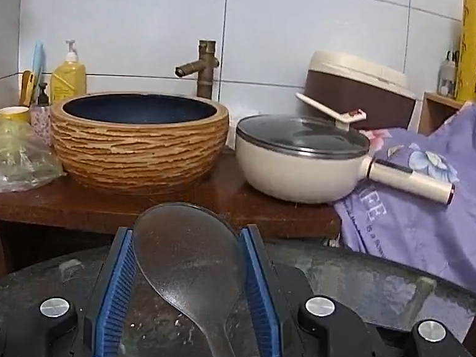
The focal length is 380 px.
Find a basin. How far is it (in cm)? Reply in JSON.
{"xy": [113, 141], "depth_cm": 64.8}
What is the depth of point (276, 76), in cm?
106.5
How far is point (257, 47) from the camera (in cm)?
104.3
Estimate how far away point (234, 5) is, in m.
1.01
